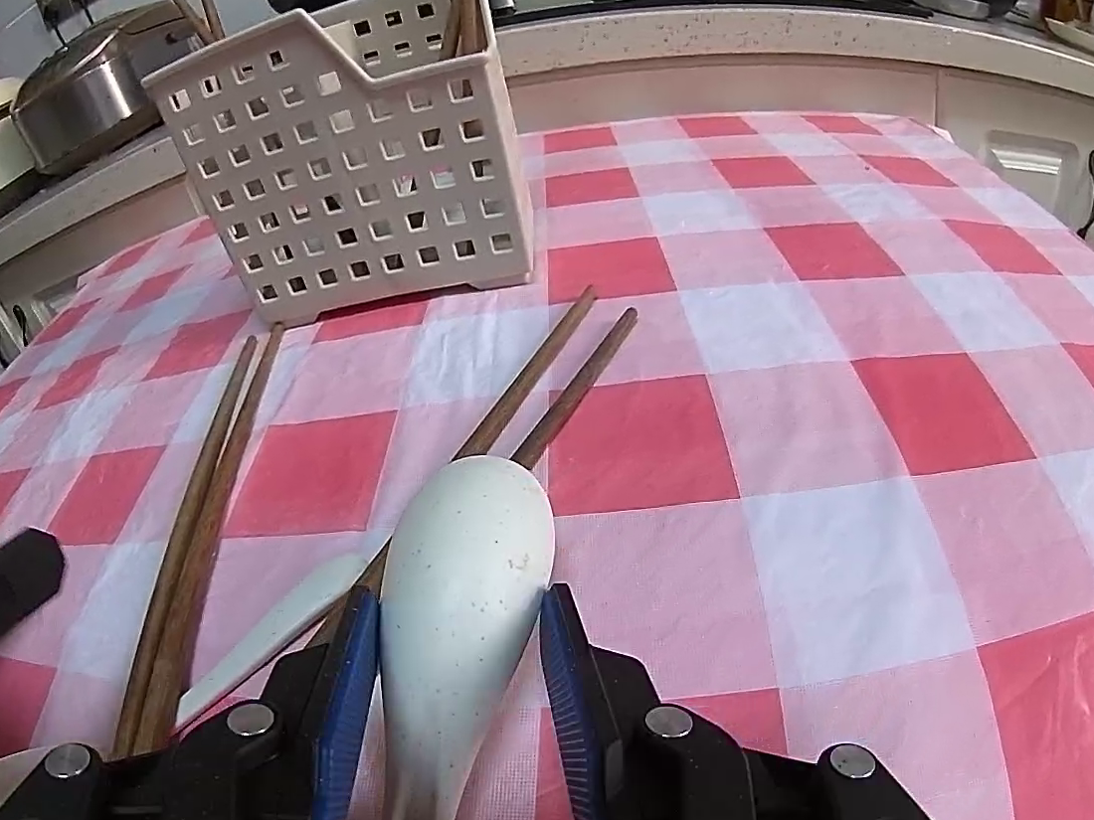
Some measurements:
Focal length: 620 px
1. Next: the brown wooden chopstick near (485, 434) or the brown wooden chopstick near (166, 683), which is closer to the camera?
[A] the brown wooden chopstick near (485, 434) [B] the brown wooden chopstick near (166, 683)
[B]
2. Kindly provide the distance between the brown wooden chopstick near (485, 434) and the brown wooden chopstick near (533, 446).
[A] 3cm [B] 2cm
[B]
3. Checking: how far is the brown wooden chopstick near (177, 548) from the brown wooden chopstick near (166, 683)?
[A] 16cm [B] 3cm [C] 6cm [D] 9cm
[C]
